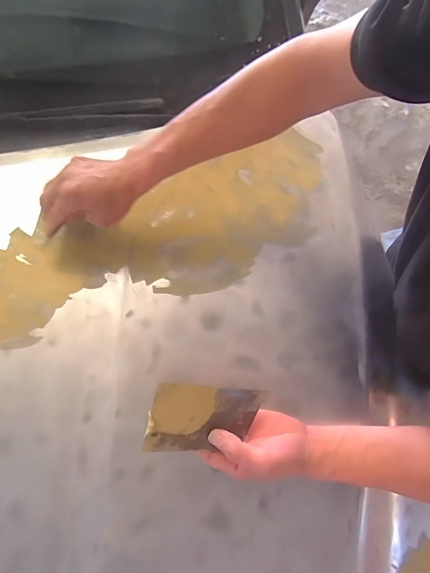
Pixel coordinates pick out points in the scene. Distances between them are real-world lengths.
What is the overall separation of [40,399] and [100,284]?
173 mm

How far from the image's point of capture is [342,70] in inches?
12.67

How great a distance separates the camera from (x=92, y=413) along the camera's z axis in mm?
411

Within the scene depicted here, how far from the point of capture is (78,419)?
40.7 cm

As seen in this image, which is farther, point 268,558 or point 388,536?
point 388,536

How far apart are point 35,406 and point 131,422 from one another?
12.6 cm

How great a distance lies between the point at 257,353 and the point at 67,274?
1.009 feet

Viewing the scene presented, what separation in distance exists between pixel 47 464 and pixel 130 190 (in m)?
0.360

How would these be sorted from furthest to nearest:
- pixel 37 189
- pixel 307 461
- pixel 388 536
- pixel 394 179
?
pixel 394 179, pixel 37 189, pixel 388 536, pixel 307 461

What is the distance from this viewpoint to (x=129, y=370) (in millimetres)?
432

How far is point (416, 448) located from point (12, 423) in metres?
0.505

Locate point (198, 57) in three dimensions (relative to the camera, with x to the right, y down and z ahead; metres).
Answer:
(-0.036, -0.486, 0.666)

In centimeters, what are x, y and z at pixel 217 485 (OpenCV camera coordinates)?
(0.3, 25.6, 40.4)

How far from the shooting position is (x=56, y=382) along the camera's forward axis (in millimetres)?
421

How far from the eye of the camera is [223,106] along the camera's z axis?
14.86 inches

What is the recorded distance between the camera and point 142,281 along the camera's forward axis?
18.71 inches

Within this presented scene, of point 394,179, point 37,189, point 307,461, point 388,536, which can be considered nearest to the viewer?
point 307,461

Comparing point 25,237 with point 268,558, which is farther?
point 25,237

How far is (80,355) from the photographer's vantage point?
1.426 ft

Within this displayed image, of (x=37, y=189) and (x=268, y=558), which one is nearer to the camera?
(x=268, y=558)

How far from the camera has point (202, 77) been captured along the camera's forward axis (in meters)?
0.682

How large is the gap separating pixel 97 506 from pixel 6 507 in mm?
107

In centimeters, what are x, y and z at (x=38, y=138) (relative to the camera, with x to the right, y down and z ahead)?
(-34.1, -28.6, 60.9)
